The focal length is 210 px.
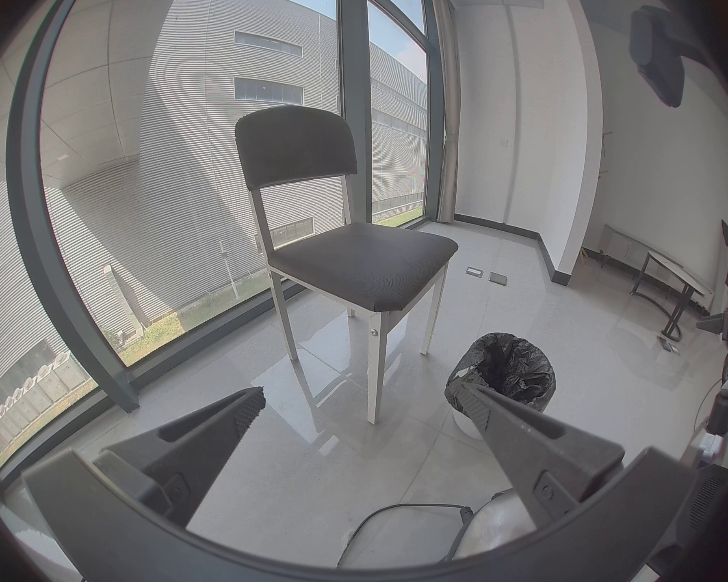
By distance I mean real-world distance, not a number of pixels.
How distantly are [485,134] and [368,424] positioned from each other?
2.905 meters

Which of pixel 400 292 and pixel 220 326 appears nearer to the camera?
pixel 400 292

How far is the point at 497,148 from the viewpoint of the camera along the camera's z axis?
188.7 centimetres

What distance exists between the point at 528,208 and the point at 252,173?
276.5 cm

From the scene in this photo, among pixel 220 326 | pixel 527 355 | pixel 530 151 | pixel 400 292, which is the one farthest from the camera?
pixel 530 151

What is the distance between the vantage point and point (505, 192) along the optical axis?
2.068 m

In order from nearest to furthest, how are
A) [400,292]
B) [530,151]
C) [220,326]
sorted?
[400,292] < [220,326] < [530,151]

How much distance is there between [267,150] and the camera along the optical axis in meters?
0.400

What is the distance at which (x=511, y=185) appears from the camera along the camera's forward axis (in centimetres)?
199.4

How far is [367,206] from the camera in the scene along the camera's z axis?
126.5 centimetres

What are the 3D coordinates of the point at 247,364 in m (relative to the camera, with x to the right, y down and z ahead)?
(-0.447, 0.287, 0.723)

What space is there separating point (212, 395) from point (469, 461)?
2.727ft

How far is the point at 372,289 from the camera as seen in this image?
0.348 meters

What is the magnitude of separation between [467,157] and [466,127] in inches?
14.55

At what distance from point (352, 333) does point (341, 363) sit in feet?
0.532

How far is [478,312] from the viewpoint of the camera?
39.54 inches

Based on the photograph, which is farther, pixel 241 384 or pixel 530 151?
pixel 530 151

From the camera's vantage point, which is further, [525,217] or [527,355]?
[525,217]

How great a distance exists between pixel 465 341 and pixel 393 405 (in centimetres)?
42.9

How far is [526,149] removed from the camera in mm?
1706

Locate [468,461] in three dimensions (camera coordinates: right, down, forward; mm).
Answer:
(287, 462, 445)

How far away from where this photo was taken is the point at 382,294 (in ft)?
1.115

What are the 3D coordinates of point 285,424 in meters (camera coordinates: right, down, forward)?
(-0.229, 0.399, 0.543)
